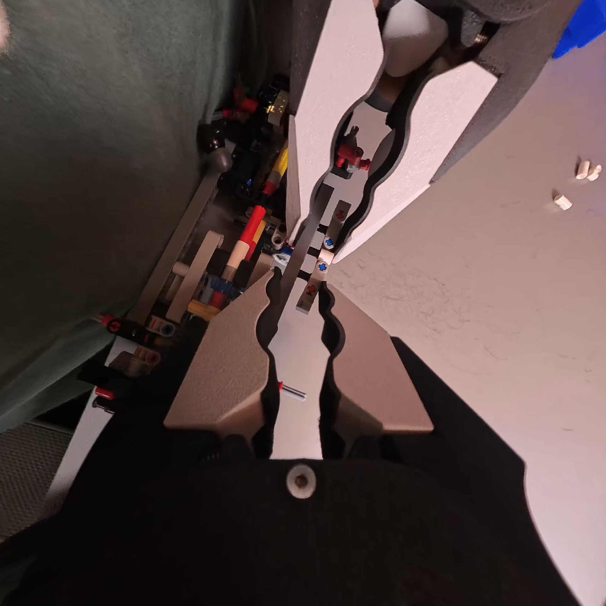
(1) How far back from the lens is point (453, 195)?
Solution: Maybe 24.4 centimeters.
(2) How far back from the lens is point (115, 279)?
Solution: Maybe 12.0 centimeters.
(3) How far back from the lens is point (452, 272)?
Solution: Maybe 24.2 centimeters.
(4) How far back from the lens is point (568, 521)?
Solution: Maybe 26.9 centimeters.
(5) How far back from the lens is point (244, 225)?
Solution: Maybe 16.2 centimeters.
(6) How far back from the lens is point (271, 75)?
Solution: Maybe 19.9 centimeters.
